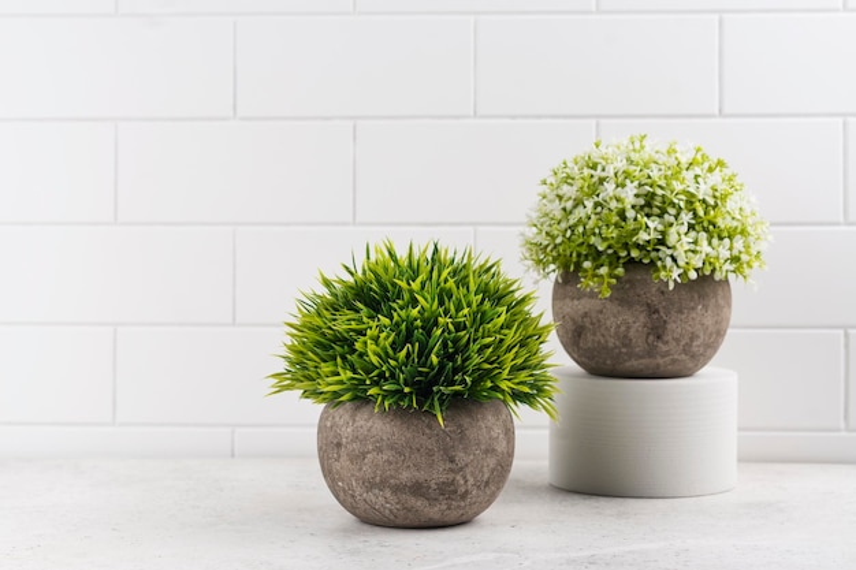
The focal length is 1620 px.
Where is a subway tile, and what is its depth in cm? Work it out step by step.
Pixel: (767, 160)
Endpoints: (603, 122), (841, 185)
Apparent span = √((841 − 603)² + (185 − 122)²) = 246 px
Physical span ≈ 15.6 cm
Distance from the camera = focal length × physical span / apparent span = 1620 × 15.6 / 246 = 102.7 cm
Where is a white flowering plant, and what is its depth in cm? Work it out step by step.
Pixel: (643, 216)
Endpoints: (528, 219), (760, 219)
Apparent span = 760 − 528 = 232 px
Physical span ≈ 12.7 cm
Distance from the camera = focal length × physical span / apparent span = 1620 × 12.7 / 232 = 88.7 cm
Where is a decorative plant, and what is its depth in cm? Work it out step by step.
Pixel: (417, 335)
Endpoints: (289, 332), (546, 335)
Apparent span = √((546 − 289)² + (335 − 332)²) = 257 px
Physical span ≈ 12.9 cm
Distance from the camera = focal length × physical span / apparent span = 1620 × 12.9 / 257 = 81.3 cm
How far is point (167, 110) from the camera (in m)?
1.041
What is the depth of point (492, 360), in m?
0.808
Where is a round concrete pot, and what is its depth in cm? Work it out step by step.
Pixel: (416, 461)
Endpoints: (320, 462), (512, 459)
Apparent span = √((512 − 320)² + (462 − 459)²) = 192 px
Physical span ≈ 9.5 cm
Distance from the camera = focal length × physical span / apparent span = 1620 × 9.5 / 192 = 80.2 cm
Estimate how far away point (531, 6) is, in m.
1.030
